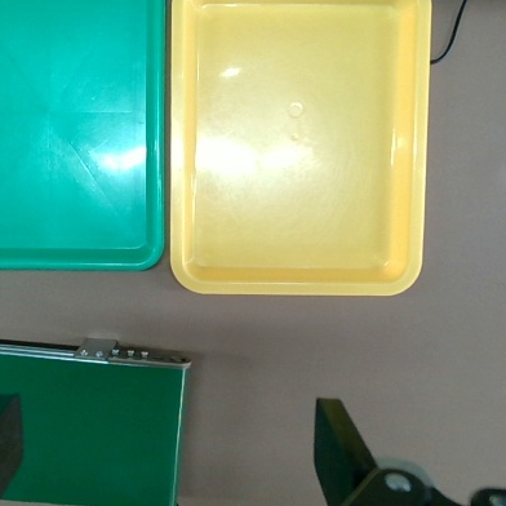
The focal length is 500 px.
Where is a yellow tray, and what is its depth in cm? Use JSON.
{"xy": [301, 67], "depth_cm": 53.7}
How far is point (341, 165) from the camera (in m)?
0.543
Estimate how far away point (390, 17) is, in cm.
53.0
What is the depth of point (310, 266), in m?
0.550
